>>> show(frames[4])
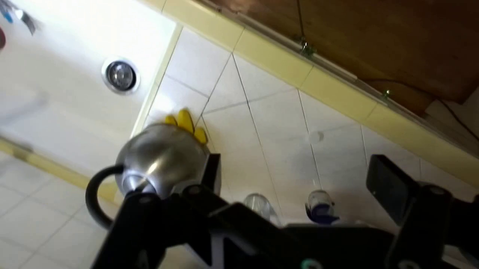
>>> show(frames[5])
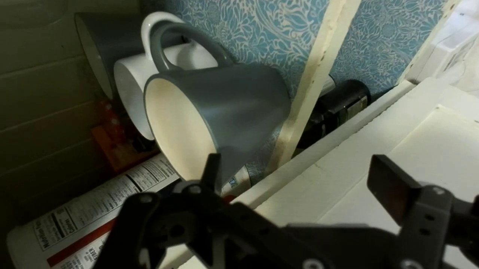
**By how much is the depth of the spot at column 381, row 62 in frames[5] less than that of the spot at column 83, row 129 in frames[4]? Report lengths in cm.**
23.4 centimeters

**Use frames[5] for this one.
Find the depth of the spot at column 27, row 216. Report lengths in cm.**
approx. 51.5 centimeters

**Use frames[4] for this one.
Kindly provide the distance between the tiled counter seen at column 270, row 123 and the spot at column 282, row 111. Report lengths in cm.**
approx. 3.6 centimeters

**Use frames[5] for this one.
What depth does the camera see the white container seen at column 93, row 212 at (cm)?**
approx. 27.5 centimeters

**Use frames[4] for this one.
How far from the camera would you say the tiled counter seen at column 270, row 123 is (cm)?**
approx. 59.8 centimeters

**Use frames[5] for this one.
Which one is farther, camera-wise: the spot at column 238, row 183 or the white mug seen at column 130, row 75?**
the spot at column 238, row 183

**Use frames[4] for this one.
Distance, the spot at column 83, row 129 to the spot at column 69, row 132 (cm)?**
approx. 4.1 centimeters

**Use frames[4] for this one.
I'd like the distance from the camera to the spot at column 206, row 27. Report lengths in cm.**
approx. 52.9 centimeters

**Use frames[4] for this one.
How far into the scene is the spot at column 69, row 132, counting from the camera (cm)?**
approx. 70.4 centimeters

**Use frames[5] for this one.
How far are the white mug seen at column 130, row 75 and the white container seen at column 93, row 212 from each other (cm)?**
approx. 14.3 centimeters

